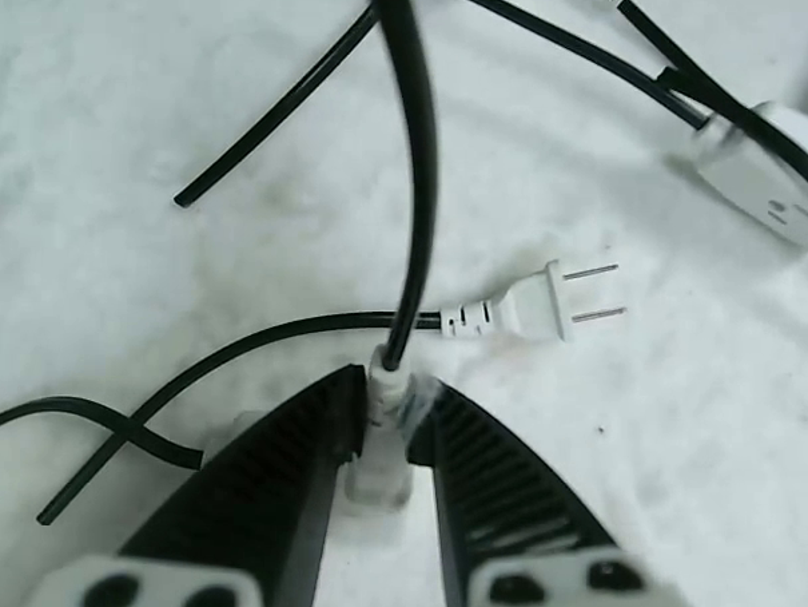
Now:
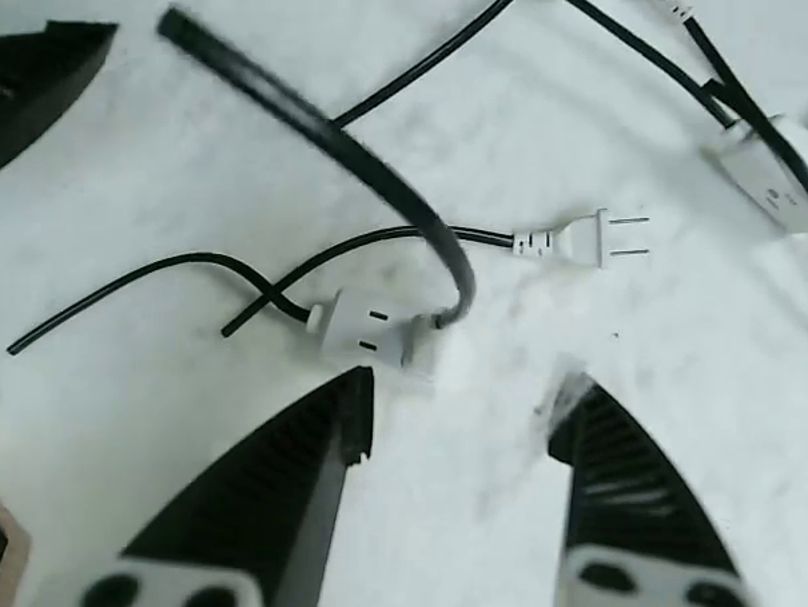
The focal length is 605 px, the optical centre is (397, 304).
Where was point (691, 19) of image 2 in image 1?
[626, 0]
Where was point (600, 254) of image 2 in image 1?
[559, 322]
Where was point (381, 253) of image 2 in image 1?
[259, 365]
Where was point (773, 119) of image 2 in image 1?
[760, 109]
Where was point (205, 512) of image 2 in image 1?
on the gripper
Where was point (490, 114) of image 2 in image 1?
[390, 154]
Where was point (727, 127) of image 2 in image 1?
[699, 127]
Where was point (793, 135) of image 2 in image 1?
[791, 126]
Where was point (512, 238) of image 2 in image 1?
[438, 316]
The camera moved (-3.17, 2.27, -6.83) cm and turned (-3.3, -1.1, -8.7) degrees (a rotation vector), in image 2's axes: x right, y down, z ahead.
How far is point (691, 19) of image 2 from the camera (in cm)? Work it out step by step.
In image 1: (626, 0)
Lens distortion: small
Corrected for the turn = (626, 0) rotated by (3.3, 1.1, 8.7) degrees = (694, -7)
Shift in y = -7 - 19 = -26 px
Pixels from centre = -7 - 304 = -311 px
Depth = (focal length * move down - pixels from centre * move ahead) / shift = (605 * 2.27 - (-311) * (-6.83)) / (-26) = (1373.35 - 2124.13) / (-26) = -750.78 / (-26) = 28.9 cm
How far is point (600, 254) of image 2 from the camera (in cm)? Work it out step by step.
In image 1: (559, 322)
Lens distortion: small
Corrected for the turn = (559, 322) rotated by (3.3, 1.1, 8.7) degrees = (569, 313)
Shift in y = 313 - 254 = 59 px
Pixels from centre = 313 - 304 = 9 px
Depth = (focal length * move down - pixels from centre * move ahead) / shift = (605 * 2.27 - 9 * (-6.83)) / 59 = (1373.35 - (-61.47)) / 59 = 1434.82 / 59 = 24.3 cm
